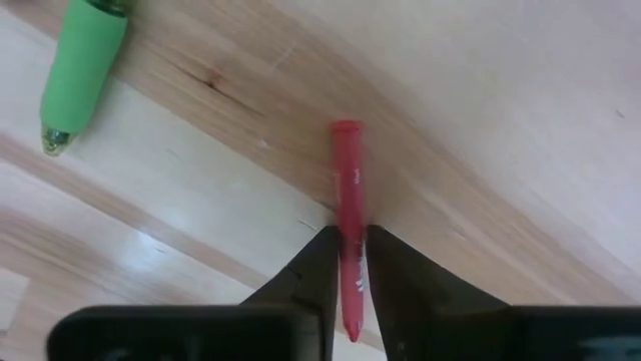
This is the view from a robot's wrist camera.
### If I wanted my jaws lined up with the red pen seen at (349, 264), how far would I slide sideways?
0.1 centimetres left

### the green marker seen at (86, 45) less than 3.7 centimetres from the end effector fingertips
[a] Yes
[b] No
b

### How far up or down in the gripper frame must the TCP shift to be aligned with the red pen?
0.9 centimetres down

### what depth is the red pen at
[a] 11.0 centimetres
[b] 5.5 centimetres
a

